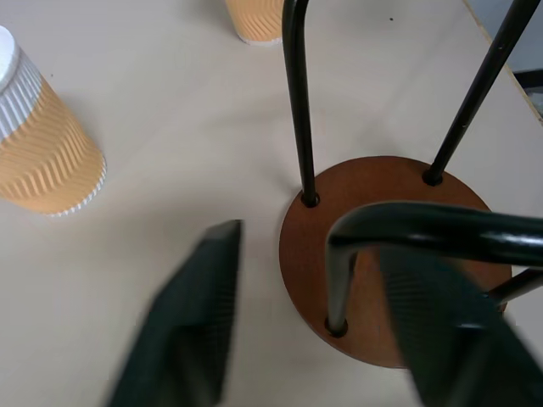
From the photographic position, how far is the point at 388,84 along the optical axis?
21.9 centimetres

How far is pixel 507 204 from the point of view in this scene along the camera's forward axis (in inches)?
6.78

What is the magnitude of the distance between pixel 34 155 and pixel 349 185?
0.538 feet

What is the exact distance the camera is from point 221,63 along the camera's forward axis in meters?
0.253

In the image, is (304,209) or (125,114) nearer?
(304,209)

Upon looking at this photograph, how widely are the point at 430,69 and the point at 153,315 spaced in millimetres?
230

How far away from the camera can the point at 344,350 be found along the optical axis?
149 millimetres

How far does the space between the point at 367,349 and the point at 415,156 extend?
0.110 metres

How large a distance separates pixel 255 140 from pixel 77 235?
12.6cm

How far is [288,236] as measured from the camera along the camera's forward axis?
0.179 m

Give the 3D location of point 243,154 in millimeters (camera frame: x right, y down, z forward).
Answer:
(-17, -32, 212)

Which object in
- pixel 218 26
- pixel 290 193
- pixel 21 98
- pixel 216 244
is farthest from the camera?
pixel 218 26

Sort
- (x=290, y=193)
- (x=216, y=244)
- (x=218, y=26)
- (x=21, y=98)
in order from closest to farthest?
1. (x=216, y=244)
2. (x=21, y=98)
3. (x=290, y=193)
4. (x=218, y=26)

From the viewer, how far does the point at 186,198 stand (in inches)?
8.07

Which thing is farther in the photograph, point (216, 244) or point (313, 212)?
point (313, 212)

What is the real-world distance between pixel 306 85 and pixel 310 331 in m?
0.112

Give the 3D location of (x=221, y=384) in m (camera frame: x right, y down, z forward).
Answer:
(-0.012, 0.043, 0.079)

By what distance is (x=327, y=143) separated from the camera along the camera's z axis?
8.11 inches

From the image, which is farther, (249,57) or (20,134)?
(249,57)

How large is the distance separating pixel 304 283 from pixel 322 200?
0.047 m

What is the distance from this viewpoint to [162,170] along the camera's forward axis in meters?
0.217

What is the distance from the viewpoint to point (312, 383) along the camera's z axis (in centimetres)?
14.8

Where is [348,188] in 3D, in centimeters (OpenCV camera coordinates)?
(4.2, -0.9, 18.4)
